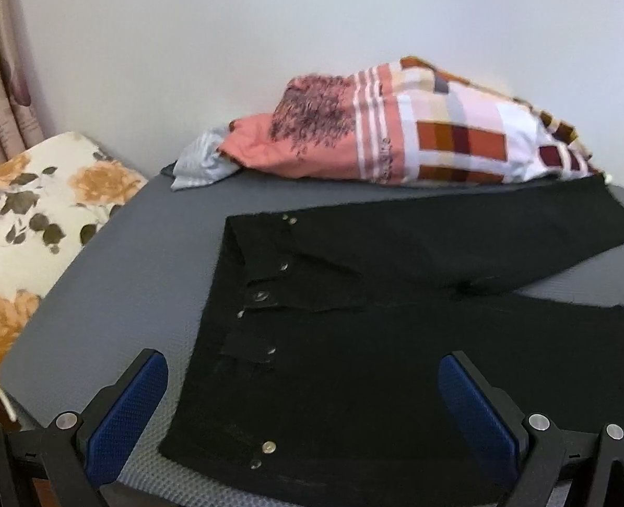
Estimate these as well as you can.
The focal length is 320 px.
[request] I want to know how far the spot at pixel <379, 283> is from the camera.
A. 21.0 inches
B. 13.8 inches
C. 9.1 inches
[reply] B.
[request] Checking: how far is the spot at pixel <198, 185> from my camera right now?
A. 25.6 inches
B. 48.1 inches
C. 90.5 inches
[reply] A.
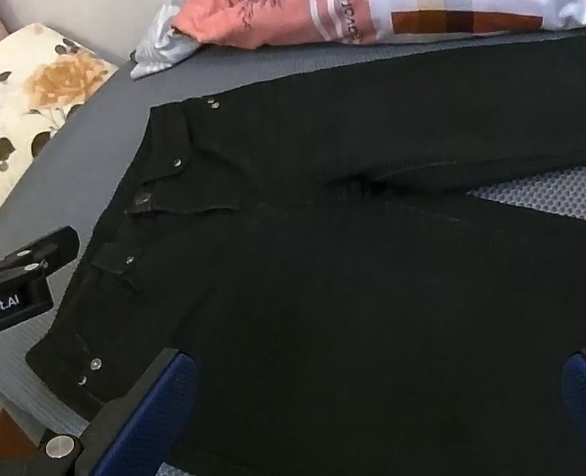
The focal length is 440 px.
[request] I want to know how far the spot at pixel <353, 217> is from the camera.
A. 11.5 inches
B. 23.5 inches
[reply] A.
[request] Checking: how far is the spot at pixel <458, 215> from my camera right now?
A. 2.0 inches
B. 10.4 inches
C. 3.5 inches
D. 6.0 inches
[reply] B.
